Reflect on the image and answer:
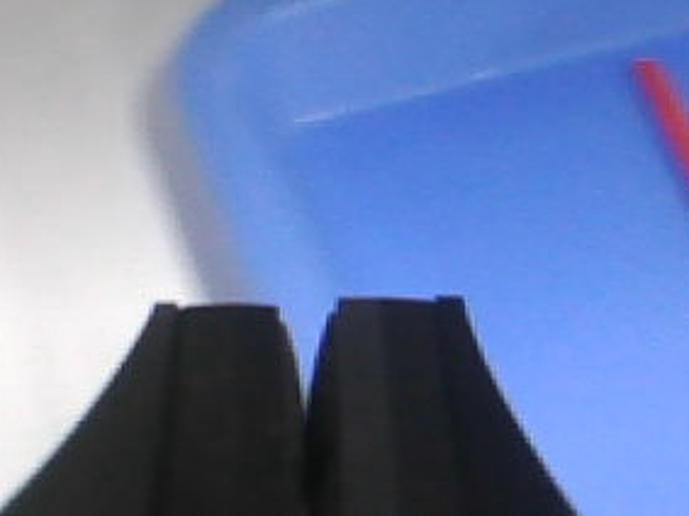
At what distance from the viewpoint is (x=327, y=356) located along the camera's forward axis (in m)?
0.105

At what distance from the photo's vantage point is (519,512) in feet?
0.283

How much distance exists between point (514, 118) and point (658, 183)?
37 millimetres

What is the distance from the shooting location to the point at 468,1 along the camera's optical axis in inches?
11.50

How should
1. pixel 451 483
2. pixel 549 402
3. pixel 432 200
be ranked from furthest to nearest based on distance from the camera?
pixel 432 200 > pixel 549 402 > pixel 451 483

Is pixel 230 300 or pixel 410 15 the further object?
pixel 410 15

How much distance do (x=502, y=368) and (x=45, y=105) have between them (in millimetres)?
134

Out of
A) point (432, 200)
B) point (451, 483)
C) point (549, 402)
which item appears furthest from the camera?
point (432, 200)

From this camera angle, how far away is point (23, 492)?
0.284 ft

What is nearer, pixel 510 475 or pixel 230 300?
pixel 510 475

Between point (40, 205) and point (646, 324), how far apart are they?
0.138 meters

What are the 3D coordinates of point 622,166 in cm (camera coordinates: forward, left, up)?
(28.5, -6.5, 2.2)

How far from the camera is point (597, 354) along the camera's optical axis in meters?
0.252

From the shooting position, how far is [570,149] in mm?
288

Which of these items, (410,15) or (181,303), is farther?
(410,15)

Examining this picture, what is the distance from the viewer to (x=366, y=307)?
11.3cm

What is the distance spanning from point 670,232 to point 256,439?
198 millimetres

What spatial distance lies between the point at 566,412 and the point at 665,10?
0.124 meters

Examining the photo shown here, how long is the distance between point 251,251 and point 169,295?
40 millimetres

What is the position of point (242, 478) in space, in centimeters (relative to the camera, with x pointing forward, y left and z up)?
(8.9, 0.7, -1.5)

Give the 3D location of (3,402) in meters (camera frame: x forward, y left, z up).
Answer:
(0.249, 0.069, -0.029)

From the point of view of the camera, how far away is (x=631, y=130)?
29.3 cm

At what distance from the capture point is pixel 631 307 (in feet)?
0.851
